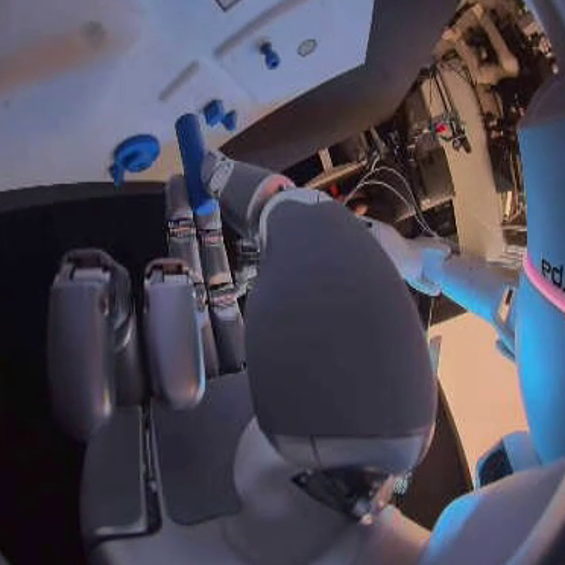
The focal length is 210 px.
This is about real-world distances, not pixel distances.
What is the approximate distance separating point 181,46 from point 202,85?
0.175 ft

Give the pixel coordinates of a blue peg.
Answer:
[193, 151]

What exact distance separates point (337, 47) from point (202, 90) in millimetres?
168

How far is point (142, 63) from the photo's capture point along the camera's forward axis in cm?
9.5

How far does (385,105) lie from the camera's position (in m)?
0.422

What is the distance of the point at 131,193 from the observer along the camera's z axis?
12.48 inches

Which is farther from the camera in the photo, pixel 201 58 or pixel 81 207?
pixel 81 207

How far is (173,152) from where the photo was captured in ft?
0.833

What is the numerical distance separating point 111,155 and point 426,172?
1.658 metres

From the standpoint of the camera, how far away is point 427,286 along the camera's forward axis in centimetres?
44.3

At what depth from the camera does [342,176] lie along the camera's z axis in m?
1.626

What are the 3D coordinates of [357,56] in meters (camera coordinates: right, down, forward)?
(0.116, -0.244, 0.204)

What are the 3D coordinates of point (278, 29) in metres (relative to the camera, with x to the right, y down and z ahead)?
(0.003, -0.176, 0.123)

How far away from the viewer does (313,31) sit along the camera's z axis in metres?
0.138

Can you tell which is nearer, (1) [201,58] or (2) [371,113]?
(1) [201,58]

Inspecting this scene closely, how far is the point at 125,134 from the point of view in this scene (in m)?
0.157

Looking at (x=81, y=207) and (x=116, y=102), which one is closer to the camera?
(x=116, y=102)

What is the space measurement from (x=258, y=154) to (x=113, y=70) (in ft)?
1.283
